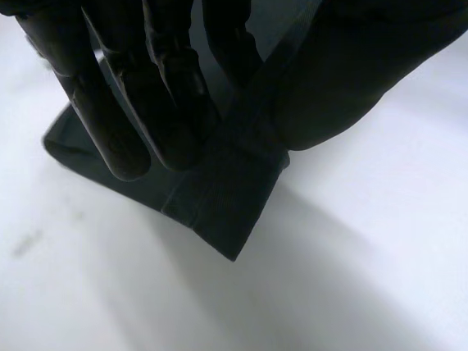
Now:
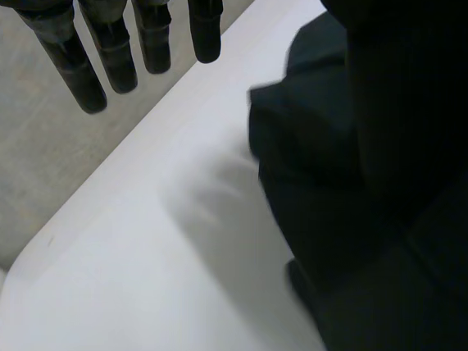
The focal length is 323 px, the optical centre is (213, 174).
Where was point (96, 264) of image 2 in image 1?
out of view
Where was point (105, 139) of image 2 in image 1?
out of view
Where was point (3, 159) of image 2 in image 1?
out of view
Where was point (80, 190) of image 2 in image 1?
out of view
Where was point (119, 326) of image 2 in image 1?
out of view
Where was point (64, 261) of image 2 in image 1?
out of view
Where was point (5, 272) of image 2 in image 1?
out of view
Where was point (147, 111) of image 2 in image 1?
out of view
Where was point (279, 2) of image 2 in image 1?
out of view
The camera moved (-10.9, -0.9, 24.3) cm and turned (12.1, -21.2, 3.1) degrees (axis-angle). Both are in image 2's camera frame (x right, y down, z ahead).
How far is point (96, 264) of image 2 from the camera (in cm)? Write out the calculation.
Same point in image 1: out of view, so can't triangulate
Estimated depth ≈ 29.9 cm
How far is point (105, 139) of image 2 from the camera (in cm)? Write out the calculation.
Same point in image 1: out of view, so can't triangulate
Estimated depth ≈ 51.6 cm
